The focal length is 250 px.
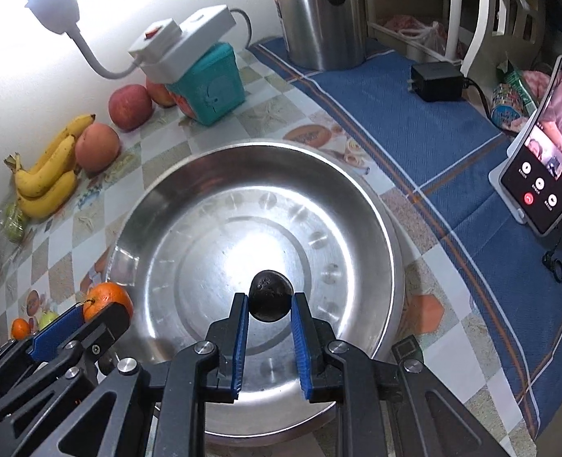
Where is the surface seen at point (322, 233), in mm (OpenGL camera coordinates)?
(33, -4, -195)

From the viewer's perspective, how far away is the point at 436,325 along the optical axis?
14.8 cm

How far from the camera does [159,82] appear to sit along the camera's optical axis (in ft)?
0.68

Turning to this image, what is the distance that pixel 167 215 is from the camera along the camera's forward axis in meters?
0.22

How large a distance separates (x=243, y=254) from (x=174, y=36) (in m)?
0.22

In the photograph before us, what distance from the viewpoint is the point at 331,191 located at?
0.19m

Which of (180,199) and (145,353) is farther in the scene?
(180,199)

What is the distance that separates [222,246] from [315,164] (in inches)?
4.04

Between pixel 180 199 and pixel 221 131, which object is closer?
pixel 180 199

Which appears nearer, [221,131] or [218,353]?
[218,353]

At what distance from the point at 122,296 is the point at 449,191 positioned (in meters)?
0.28

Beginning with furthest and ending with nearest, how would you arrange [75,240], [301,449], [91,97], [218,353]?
[91,97] > [75,240] > [301,449] > [218,353]

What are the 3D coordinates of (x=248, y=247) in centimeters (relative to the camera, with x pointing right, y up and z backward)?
(-2.6, -1.6, -20.4)

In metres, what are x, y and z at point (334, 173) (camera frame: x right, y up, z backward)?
(0.041, 0.042, -0.185)

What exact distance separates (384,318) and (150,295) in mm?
190

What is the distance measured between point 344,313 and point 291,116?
8.41 inches

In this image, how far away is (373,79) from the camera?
0.920 ft

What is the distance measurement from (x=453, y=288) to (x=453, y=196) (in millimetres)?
86

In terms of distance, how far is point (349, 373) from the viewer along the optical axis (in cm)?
6.3

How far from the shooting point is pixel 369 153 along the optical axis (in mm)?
225

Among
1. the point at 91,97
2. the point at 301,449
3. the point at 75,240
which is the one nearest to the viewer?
the point at 301,449

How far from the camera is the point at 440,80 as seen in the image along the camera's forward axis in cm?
22.0

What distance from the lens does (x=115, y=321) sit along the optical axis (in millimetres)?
113
